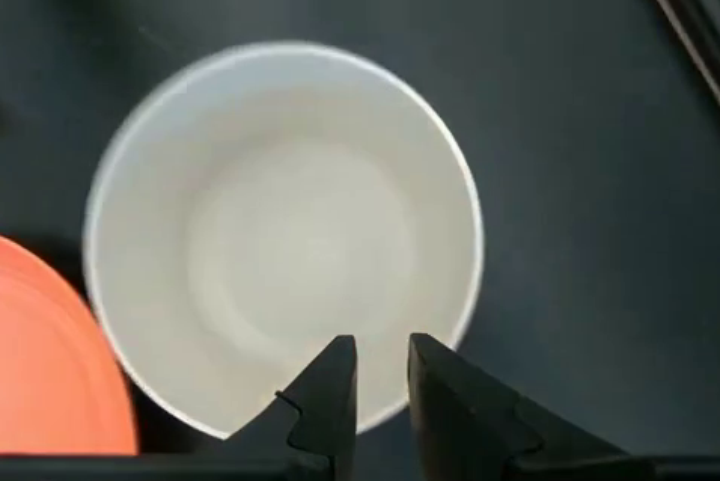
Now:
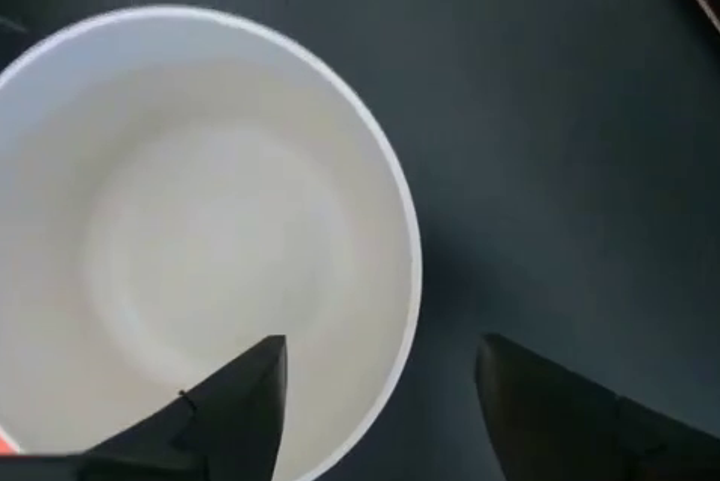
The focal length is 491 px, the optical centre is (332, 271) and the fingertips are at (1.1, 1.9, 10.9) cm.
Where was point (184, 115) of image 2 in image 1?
[289, 136]
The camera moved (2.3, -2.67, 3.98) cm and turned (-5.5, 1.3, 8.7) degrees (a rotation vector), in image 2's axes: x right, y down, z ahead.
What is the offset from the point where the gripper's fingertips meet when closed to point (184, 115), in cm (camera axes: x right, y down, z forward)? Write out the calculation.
Same point in image 1: (289, 136)
Lens distortion: small
With the camera's turn undone = (289, 136) rotated by (5.5, -1.3, -8.7) degrees = (252, 93)
Parallax in x = 252 − 184 = 68 px
Pixels from centre = 252 − 332 = -80 px
Depth = (focal length × move right − pixels from centre × move ahead) ÷ parallax = (491 × 2.3 − (-80) × 3.98) ÷ 68 = (1129.3 − (-318.4)) ÷ 68 = 1447.7 ÷ 68 = 21.3 cm
Right of the camera = (x − centre x) × depth ÷ focal length = (184 − 332) × 21.3 ÷ 491 = -6.4 cm
Down from the camera = (y − centre y) × depth ÷ focal length = (115 − 271) × 21.3 ÷ 491 = -6.8 cm
From the fingertips = (right, down, depth) − fingertips = (-6.4, -6.8, 21.3) − (1.1, 1.9, 10.9) = (-7.5, -8.7, 10.4) cm
Between the fingers? no
